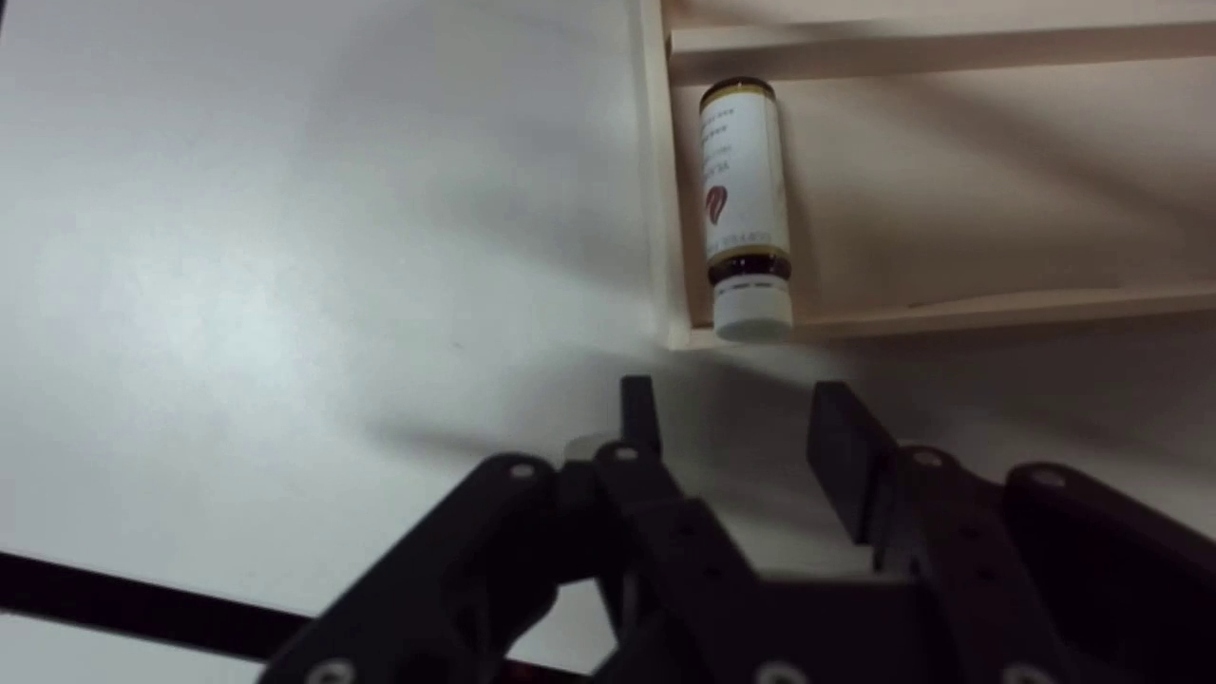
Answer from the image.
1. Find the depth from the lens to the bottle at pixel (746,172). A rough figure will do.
Roughly 0.21 metres from the viewpoint.
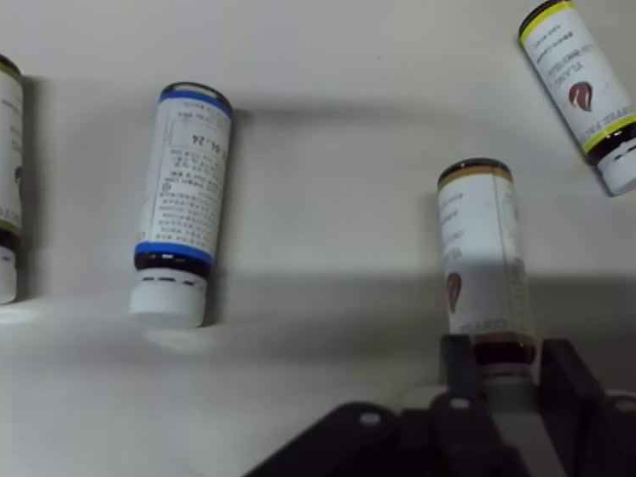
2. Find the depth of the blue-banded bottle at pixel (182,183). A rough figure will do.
Roughly 0.19 metres from the viewpoint.
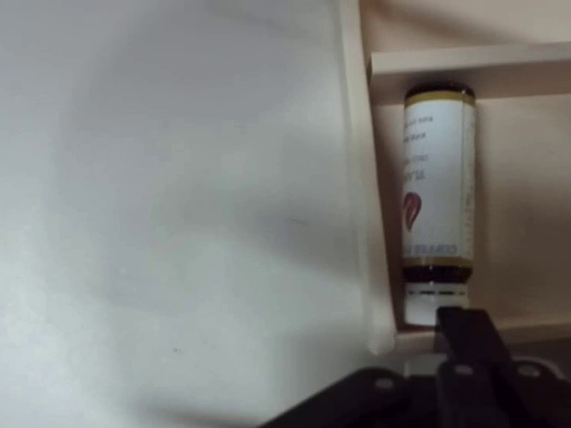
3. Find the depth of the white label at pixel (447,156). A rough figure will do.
Roughly 0.19 metres from the viewpoint.
